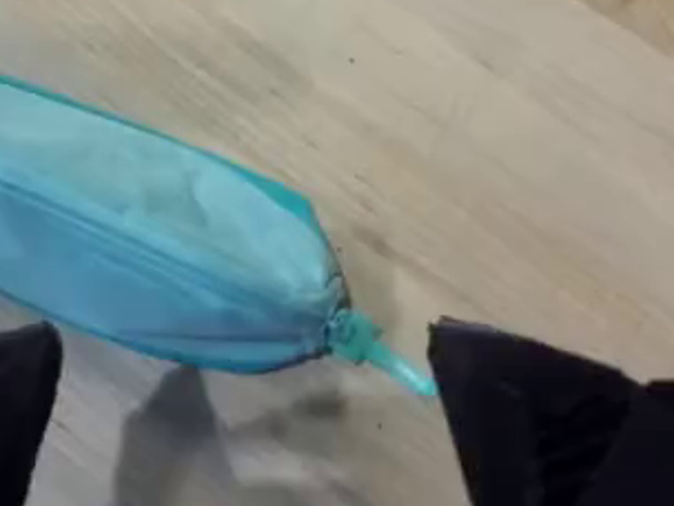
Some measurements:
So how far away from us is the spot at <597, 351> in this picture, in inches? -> roughly 13.3 inches
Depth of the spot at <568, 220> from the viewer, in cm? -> roughly 34.6 centimetres
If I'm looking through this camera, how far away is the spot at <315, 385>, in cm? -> roughly 33.3 centimetres
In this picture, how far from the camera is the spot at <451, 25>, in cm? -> roughly 35.6 centimetres
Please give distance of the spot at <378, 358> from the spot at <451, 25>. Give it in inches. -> roughly 5.7 inches
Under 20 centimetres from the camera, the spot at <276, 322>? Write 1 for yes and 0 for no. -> 0
